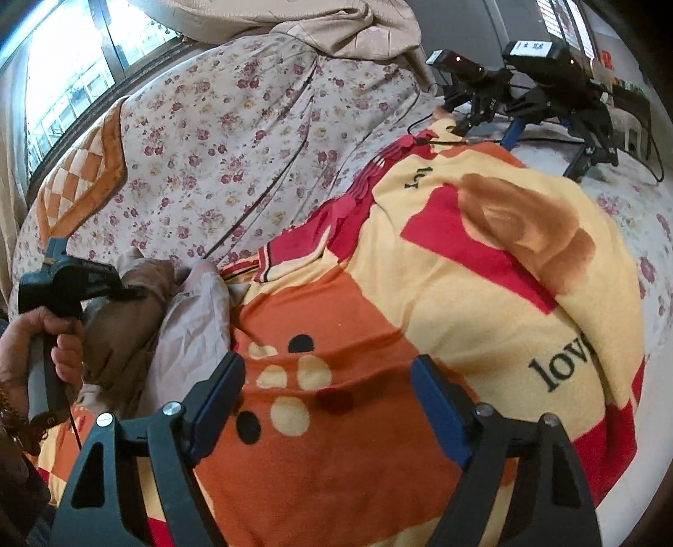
Q1. Give me the range from the camera to pixel (293,206).
A1. 47.8 centimeters

Q2. Which object lies further away from the lens, pixel (216,389) or pixel (354,256)?
A2. pixel (354,256)

Q3. Find the depth of pixel (532,307).
A3. 13.4 centimeters

Q4. Please tell me whether pixel (324,474) or pixel (504,104) is farther from the camera.
A4. pixel (504,104)

Q5. How far back from the lens is pixel (347,447)?
A5. 16.2 centimeters

Q6. Judging from the image, how far is pixel (504,104) from pixel (324,474)?
A6. 47.0 centimeters

